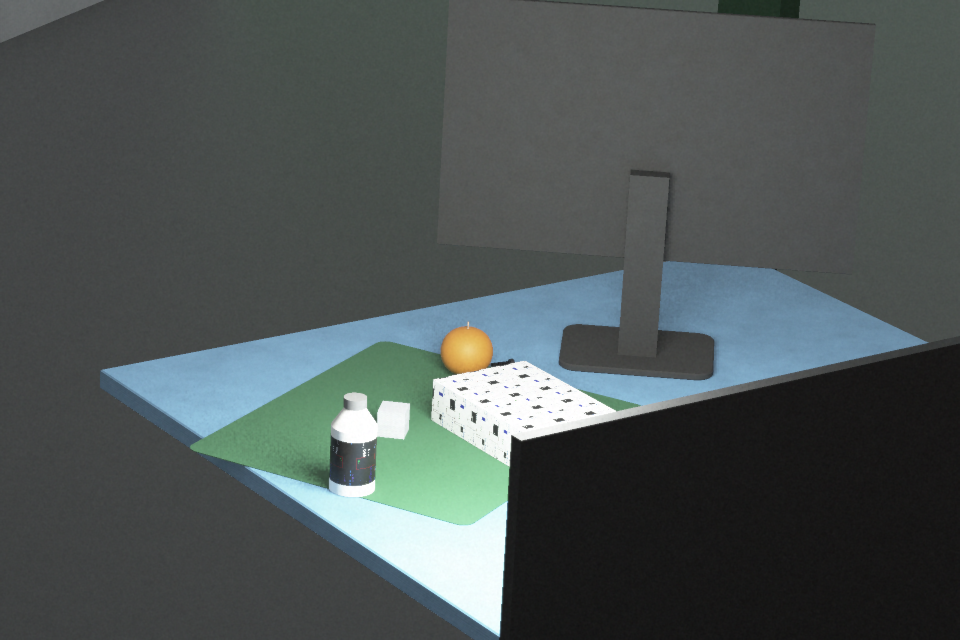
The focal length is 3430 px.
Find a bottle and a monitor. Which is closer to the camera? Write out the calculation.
Bottle: pixel (353, 449), depth ≈ 437.1 cm
Monitor: pixel (653, 151), depth ≈ 481.7 cm
Comparison: 437.1 < 481.7
Answer: bottle
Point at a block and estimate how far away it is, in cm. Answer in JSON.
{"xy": [393, 419], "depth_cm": 457.6}
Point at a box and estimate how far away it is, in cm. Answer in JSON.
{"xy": [506, 405], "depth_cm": 455.5}
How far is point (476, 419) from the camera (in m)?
4.559
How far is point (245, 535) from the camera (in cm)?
598.8
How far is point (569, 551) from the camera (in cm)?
401.3
